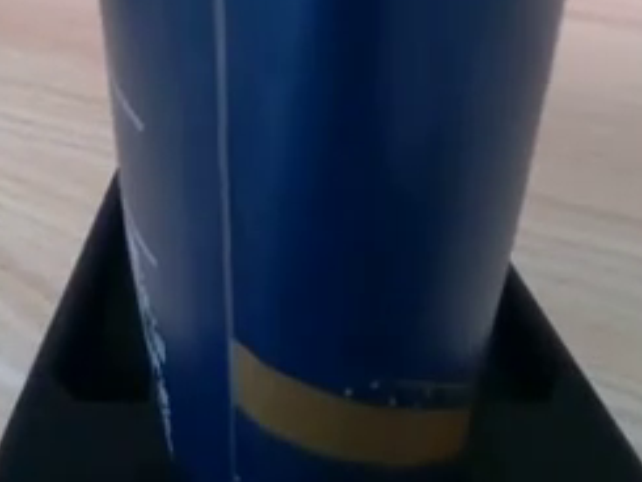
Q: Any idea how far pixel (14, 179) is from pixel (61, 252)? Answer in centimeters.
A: 3.6cm
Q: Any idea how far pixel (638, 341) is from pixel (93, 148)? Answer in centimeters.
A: 15.3cm
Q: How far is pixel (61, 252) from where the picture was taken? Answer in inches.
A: 8.5in
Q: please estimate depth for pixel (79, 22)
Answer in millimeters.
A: 299mm
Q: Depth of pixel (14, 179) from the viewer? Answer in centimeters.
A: 23.7cm
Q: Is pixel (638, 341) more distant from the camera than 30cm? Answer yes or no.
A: no
